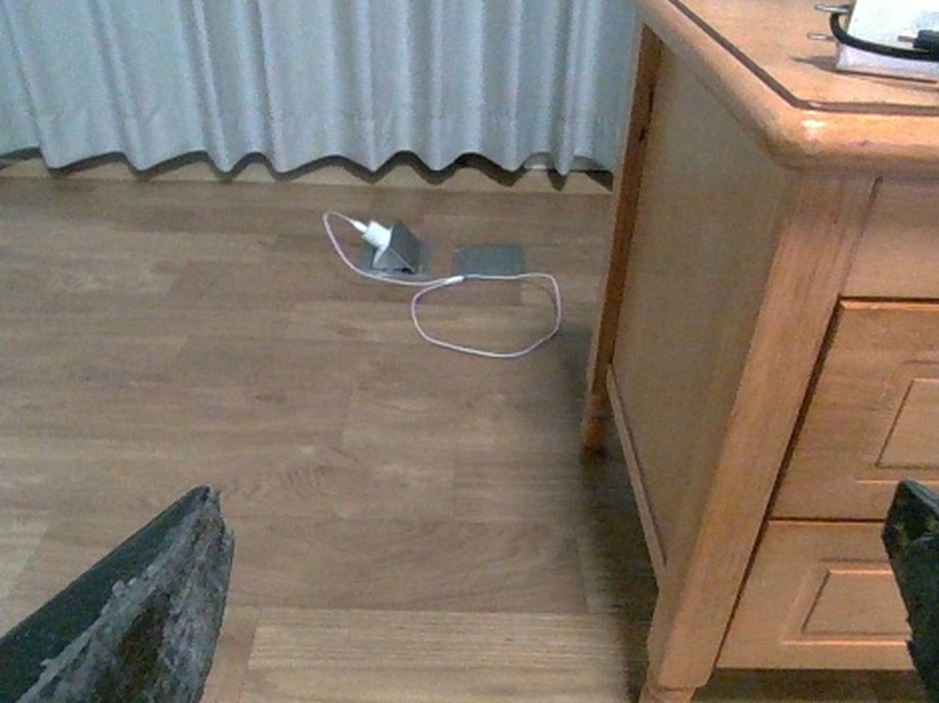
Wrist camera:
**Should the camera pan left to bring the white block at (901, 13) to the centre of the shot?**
No

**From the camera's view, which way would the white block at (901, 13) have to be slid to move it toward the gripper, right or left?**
Left

